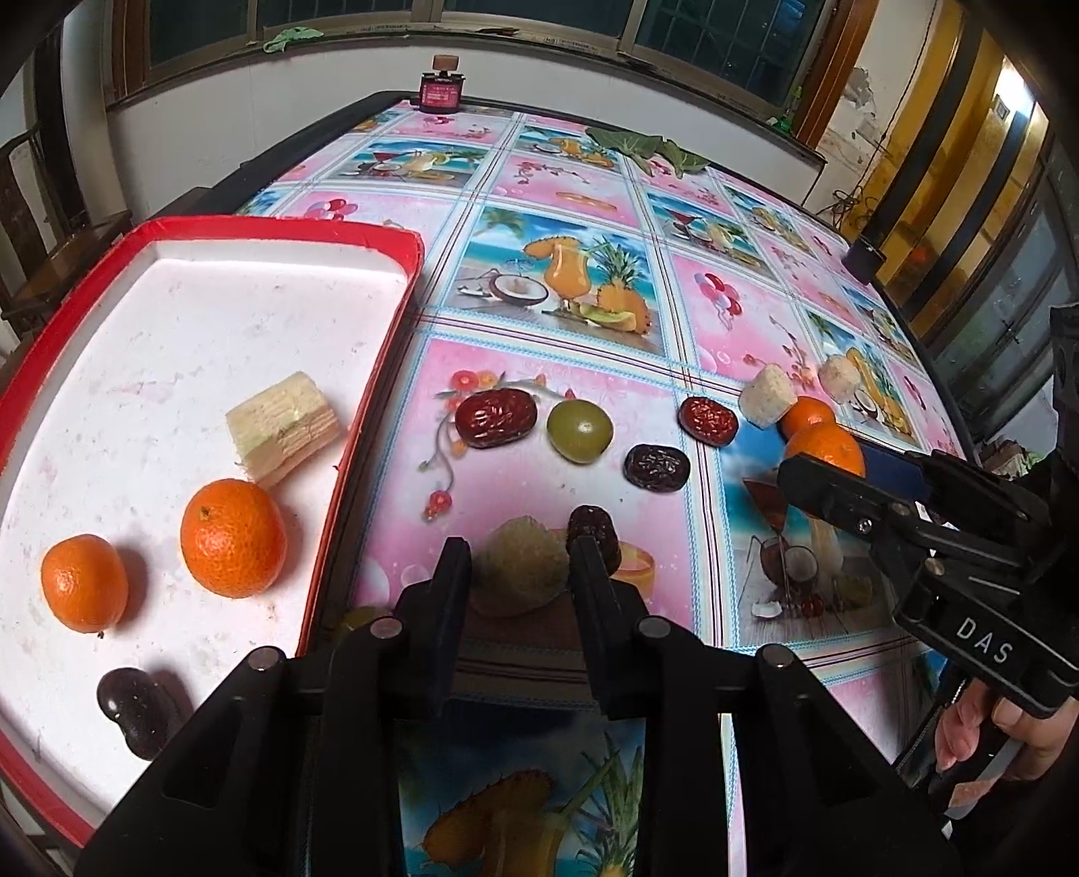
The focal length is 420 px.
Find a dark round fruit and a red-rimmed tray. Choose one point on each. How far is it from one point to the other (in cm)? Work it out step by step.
Dark round fruit: pixel (653, 467), depth ≈ 15.9 cm
Red-rimmed tray: pixel (196, 312), depth ≈ 16.4 cm
Gap in the image plane ≈ 23.8 cm
Depth gap = 16.4 - 15.9 = 0.5 cm
Straight-line distance = √(gap in the image plane² + depth gap²) = √(23.8² + 0.5²) = 23.8 cm
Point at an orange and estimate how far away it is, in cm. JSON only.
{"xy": [234, 543], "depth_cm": 9.3}
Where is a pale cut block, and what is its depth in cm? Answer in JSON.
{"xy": [286, 421], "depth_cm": 11.9}
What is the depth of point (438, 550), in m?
0.138
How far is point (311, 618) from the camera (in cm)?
9.4
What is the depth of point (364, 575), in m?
0.128
